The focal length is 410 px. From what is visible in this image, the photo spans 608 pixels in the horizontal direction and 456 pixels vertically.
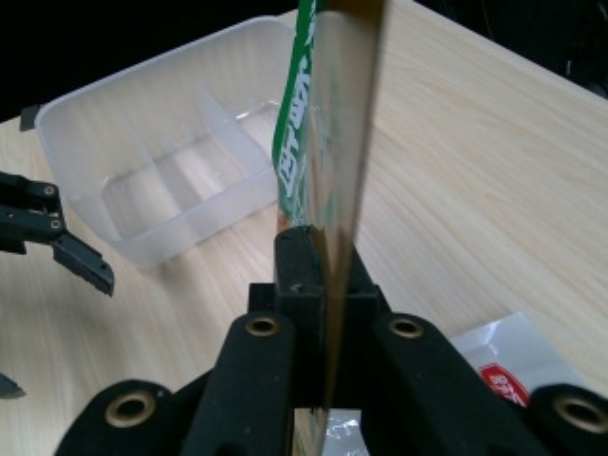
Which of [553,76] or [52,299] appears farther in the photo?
[553,76]

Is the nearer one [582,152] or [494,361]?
[494,361]

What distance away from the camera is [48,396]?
0.271m

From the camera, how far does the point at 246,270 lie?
0.327 metres

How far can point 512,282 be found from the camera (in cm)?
31.1

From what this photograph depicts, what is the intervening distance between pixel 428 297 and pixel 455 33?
375 millimetres

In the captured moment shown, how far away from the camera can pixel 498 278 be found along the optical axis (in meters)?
0.313

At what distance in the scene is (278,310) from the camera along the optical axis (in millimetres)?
78

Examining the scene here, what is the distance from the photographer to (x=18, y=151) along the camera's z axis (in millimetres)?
426

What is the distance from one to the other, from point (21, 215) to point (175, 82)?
0.697ft

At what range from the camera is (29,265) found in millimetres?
338

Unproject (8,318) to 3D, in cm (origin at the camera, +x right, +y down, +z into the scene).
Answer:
(-23.6, 7.2, 30.8)

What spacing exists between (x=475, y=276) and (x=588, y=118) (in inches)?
8.76

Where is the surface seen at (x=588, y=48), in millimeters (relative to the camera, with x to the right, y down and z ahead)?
(898, -571, 1390)

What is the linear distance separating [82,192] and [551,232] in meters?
0.376

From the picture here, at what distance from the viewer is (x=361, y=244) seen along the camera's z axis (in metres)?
0.338

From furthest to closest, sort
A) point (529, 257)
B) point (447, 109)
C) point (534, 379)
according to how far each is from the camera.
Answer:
point (447, 109) > point (529, 257) > point (534, 379)
